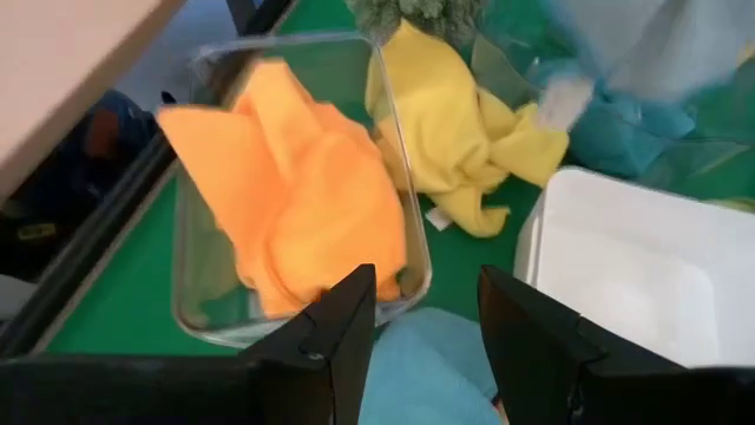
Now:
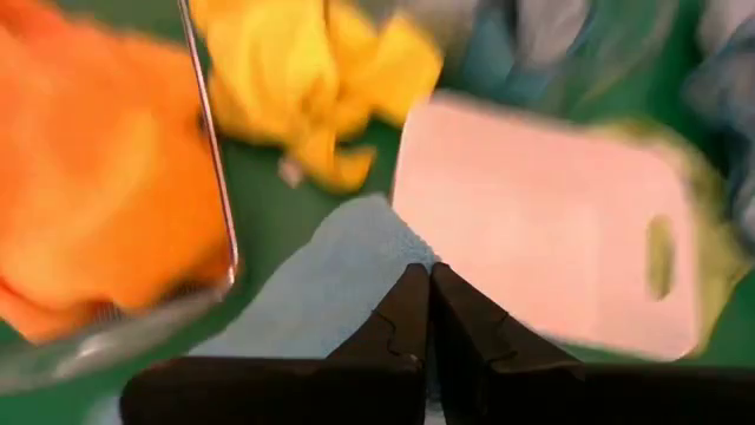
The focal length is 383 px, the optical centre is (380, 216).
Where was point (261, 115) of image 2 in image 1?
[423, 173]
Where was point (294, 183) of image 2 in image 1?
[441, 227]
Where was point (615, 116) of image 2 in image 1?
[724, 192]
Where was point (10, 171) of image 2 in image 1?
[292, 196]
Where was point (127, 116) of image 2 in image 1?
[367, 164]
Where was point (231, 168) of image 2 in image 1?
hidden
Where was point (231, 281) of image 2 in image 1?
[428, 289]
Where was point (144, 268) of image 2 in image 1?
hidden
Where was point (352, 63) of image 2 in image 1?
[495, 138]
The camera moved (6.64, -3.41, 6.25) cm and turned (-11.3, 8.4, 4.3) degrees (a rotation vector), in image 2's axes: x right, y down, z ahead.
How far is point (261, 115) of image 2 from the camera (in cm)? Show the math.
In image 1: (423, 173)
Lens distortion: small
With the camera's turn undone = (423, 173) rotated by (11.3, -8.4, -4.3) degrees = (361, 93)
Disparity in x = 361 - 261 = 100 px
Pixels from centre = 361 - 380 = -19 px
Depth = (focal length · move right - pixels from centre · move ahead) / disparity = (383 · 6.64 - (-19) · 6.25) / 100 = (2543.12 - (-118.75)) / 100 = 2661.87 / 100 = 26.6 cm
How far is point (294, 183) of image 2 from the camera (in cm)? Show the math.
In image 1: (441, 227)
Lens distortion: small
With the camera's turn undone = (441, 227) rotated by (11.3, -8.4, -4.3) degrees = (382, 149)
Disparity in x = 382 - 294 = 88 px
Pixels from centre = 382 - 380 = 2 px
Depth = (focal length · move right - pixels from centre · move ahead) / disparity = (383 · 6.64 - 2 · 6.25) / 88 = (2543.12 - 12.5) / 88 = 2530.62 / 88 = 28.8 cm
